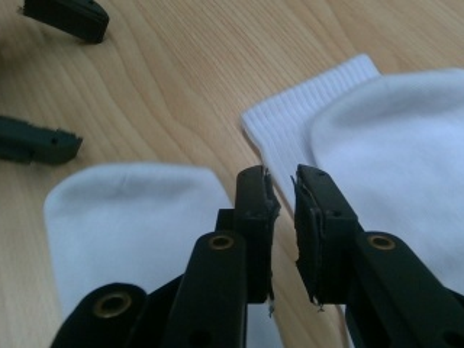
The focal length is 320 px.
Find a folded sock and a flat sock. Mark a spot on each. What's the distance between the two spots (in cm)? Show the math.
Folded sock: at (440, 167), depth ≈ 13.1 cm
Flat sock: at (128, 218), depth ≈ 14.1 cm
Difference across the image ≈ 13.6 cm
Depth difference = 14.1 - 13.1 = 1.0 cm
Distance = √(difference across the image² + depth difference²) = √(13.6² + 1.0²) = 13.6 cm
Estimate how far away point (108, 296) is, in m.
0.057
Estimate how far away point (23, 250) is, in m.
0.149
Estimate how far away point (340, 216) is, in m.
0.073
